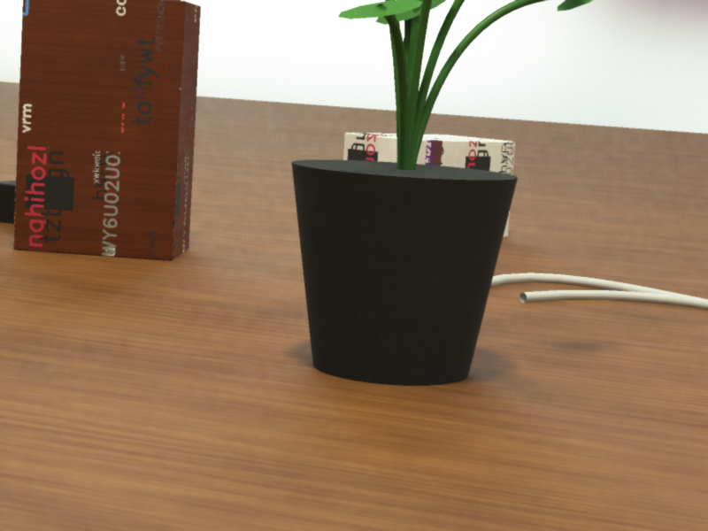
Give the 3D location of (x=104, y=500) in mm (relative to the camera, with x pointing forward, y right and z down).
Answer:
(423, -70, 66)

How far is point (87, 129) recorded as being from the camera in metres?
0.930

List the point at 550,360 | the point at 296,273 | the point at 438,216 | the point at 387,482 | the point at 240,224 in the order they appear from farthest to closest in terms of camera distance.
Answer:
1. the point at 240,224
2. the point at 296,273
3. the point at 550,360
4. the point at 438,216
5. the point at 387,482

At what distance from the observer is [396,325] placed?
59.9cm

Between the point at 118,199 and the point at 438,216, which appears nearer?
the point at 438,216

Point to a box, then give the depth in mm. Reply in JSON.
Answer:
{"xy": [106, 126], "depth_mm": 929}

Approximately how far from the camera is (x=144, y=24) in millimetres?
920

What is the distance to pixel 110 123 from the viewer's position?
929mm

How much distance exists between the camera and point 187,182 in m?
0.976

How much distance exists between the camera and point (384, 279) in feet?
1.948

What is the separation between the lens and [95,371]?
595mm

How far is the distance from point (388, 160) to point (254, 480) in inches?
27.64

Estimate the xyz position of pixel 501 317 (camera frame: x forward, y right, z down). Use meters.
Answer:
(0.800, 0.079, 0.028)

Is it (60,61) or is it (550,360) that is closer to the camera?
(550,360)

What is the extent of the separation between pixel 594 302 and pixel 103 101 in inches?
12.80

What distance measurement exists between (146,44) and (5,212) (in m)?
0.228

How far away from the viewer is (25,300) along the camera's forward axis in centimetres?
75.4

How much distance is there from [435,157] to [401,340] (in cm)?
55.1
